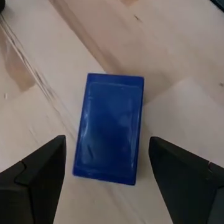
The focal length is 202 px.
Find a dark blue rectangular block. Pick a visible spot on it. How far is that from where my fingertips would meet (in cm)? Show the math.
Where the fingertips would meet: pixel (108, 149), depth: about 11.0 cm
Dark blue rectangular block: pixel (109, 128), depth: about 11.2 cm
Forward = object depth - fingertip depth = 11.2 - 11.0 = 0.2 cm
Right of the fingertips: about 0.1 cm
Down from the fingertips: about -1.1 cm
Straight-line distance = sqrt(forward^2 + right^2 + down^2) = sqrt(0.2^2 + 0.1^2 + (-1.1)^2) = 1.1 cm
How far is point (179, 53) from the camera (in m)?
0.136
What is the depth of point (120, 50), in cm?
14.2
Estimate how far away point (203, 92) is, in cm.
12.7
